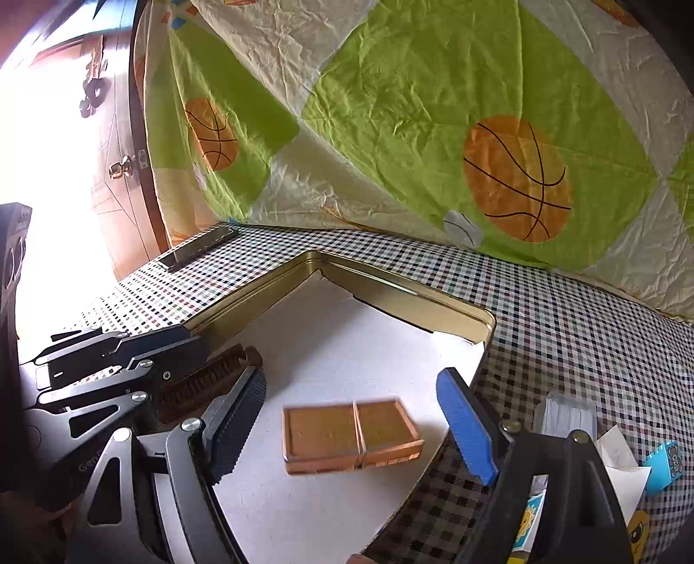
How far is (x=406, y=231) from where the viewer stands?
39.9 centimetres

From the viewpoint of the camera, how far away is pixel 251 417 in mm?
93

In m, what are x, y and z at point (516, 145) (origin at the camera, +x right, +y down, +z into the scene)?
(0.199, -0.183, 0.233)

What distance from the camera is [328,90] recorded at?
28.1 cm

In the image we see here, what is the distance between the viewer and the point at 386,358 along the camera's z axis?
21.6cm

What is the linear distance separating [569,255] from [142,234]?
1.004 m

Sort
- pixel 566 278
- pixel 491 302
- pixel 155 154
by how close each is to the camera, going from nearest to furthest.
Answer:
1. pixel 491 302
2. pixel 566 278
3. pixel 155 154

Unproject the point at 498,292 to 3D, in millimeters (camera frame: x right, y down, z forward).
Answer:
(181, -8, 291)

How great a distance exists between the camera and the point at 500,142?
241 millimetres

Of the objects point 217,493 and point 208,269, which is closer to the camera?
point 217,493

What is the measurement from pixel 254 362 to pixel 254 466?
0.081 metres

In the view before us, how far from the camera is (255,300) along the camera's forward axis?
0.243 meters

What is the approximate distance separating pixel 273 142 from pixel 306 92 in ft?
0.357

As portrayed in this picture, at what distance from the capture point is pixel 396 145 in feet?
0.996

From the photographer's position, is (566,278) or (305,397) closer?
(305,397)

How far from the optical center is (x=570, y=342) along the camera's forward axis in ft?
0.702

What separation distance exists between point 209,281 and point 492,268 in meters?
0.399

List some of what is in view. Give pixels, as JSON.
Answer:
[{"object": "copper-coloured flat box", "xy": [351, 438]}]
